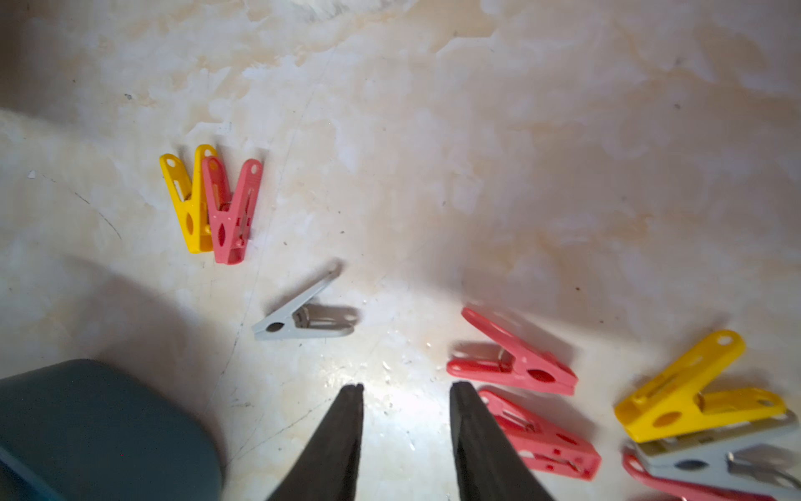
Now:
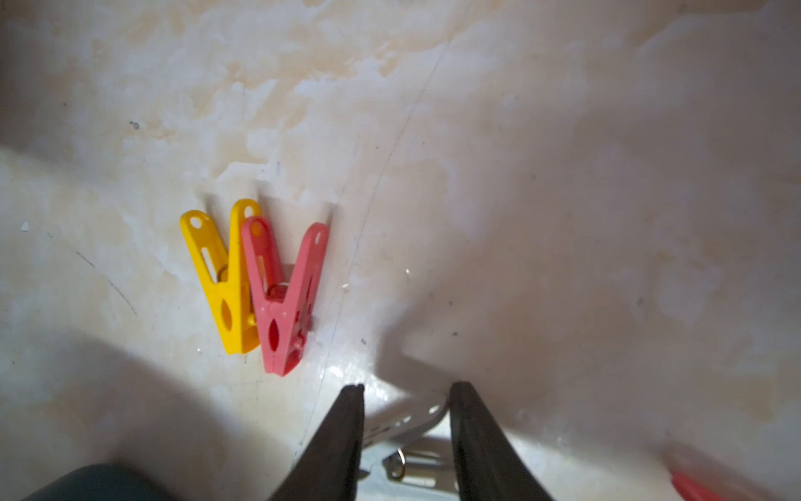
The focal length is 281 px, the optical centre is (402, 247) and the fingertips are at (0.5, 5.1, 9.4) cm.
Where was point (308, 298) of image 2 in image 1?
[247, 212]
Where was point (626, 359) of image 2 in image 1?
[438, 239]
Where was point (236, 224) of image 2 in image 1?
[198, 160]
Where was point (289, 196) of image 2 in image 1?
[237, 144]
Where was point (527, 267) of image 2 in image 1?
[383, 186]
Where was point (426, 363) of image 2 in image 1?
[324, 253]
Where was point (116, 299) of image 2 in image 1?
[105, 228]
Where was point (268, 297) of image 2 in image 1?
[219, 210]
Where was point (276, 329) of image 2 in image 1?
[223, 230]
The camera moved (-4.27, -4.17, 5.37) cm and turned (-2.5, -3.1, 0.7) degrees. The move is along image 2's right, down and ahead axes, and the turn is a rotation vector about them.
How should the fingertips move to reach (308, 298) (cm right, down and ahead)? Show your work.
Same point in image 1: (247, 212)
Lens distortion: small, but non-square pixels can throw off triangulation
Depth by eye ≈ 10.6 cm
Right of the camera = (x − centre x) × depth / focal length = (308 − 402) × 10.6 / 281 = -3.5 cm
Down from the camera = (y − centre y) × depth / focal length = (298 − 247) × 10.6 / 281 = 1.9 cm
From the fingertips = (right, down, depth) − fingertips = (-3.5, 1.9, 10.6) − (0.5, 5.1, 9.4) = (-4.0, -3.2, 1.2) cm
Between the fingers? no
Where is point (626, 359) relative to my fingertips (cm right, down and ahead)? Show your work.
Same point in image 1: (438, 239)
Lens distortion: small
Corrected for the turn = (438, 239) rotated by (2.5, 3.1, -0.7) degrees = (453, 226)
Disparity in x = 453 − 626 = -173 px
Pixels from centre = 453 − 402 = 51 px
Depth = (focal length × move right − pixels from centre × move ahead) / disparity = (281 × (-4.27) − 51 × 5.37) / (-173) = (-1199.87 − 273.87) / (-173) = -1473.74 / (-173) = 8.5 cm
Right of the camera ≈ 6.8 cm
Down from the camera ≈ 3.2 cm
From the fingertips = (right, down, depth) − fingertips = (6.8, 3.2, 8.5) − (0.5, 5.1, 9.4) = (6.3, -1.9, -0.9) cm
Between the fingers? no
